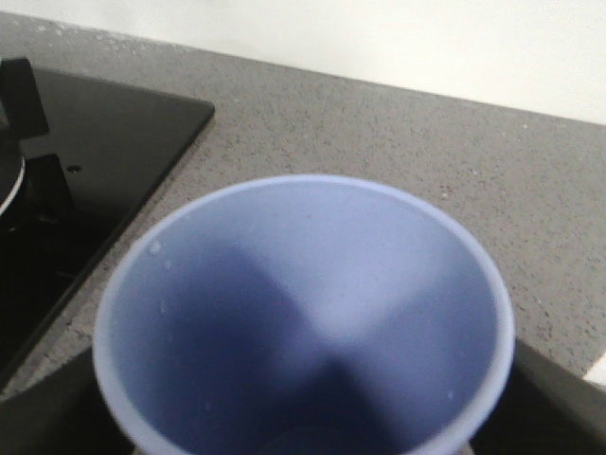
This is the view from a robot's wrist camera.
Query: How much up or down, in gripper terms, separates the jaws' aim from the pale blue cup?
Result: In the end effector frame, the vertical misalignment between the approach axis and the pale blue cup is 0.1cm up.
Query: In gripper-forward terms, how far away is the pale blue cup from the tips?
Result: Moving straight along its axis, the tool tip reaches the level of the pale blue cup after 1.2cm.
